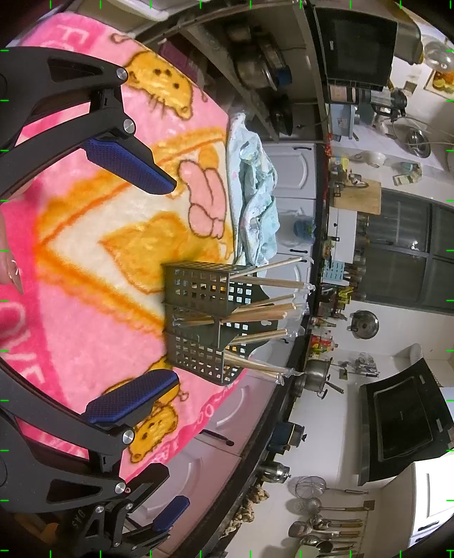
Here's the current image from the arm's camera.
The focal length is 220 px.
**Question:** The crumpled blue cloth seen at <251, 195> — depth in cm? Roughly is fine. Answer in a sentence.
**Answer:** It's roughly 51 cm from the lens.

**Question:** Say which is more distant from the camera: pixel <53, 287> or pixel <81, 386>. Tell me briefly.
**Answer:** Pixel <81, 386>, by depth.

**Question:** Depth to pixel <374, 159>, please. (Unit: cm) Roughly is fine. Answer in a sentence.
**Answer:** Its depth is about 130 cm.

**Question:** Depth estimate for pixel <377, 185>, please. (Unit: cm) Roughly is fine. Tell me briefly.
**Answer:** Close to 150 cm.

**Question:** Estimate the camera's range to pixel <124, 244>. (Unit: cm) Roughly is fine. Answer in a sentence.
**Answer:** It's 24 cm away.

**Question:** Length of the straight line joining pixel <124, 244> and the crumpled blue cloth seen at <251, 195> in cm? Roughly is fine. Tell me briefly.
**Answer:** approx 36 cm

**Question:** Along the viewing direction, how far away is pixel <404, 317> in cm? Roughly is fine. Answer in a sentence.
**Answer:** It's 165 cm away.

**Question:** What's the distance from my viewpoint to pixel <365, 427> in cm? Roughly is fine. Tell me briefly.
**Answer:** 95 cm from the camera.

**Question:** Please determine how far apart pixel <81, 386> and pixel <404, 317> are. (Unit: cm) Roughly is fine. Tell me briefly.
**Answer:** Looks like 244 cm.

